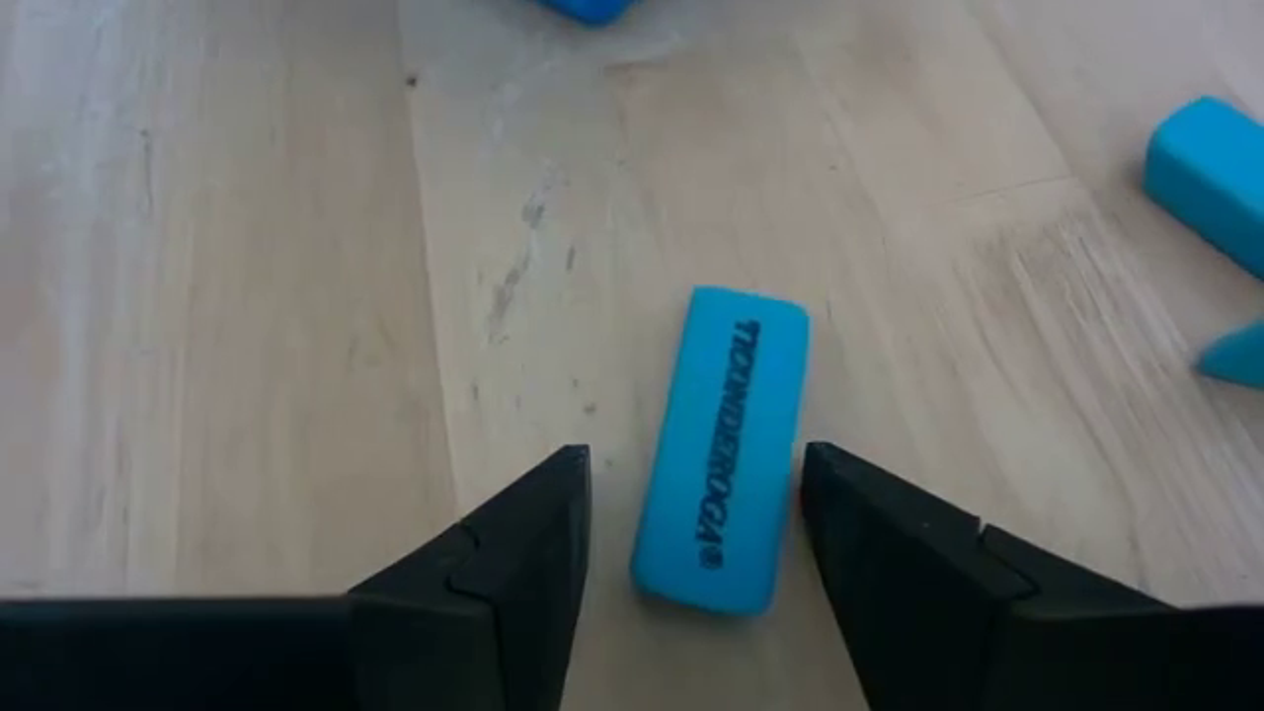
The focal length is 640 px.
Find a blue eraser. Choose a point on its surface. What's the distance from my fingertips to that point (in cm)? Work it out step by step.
Where the fingertips would meet: at (697, 466), depth ≈ 10.9 cm
Blue eraser: at (713, 516), depth ≈ 9.7 cm
Forward = object depth - fingertip depth = 9.7 - 10.9 = -1.2 cm
Right of the fingertips ≈ 0.1 cm
Down from the fingertips ≈ 0.6 cm
Straight-line distance = sqrt(forward^2 + right^2 + down^2) = sqrt((-1.2)^2 + 0.1^2 + 0.6^2) = 1.3 cm
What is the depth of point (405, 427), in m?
0.11
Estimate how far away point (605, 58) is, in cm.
15.0
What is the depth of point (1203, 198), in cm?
12.4
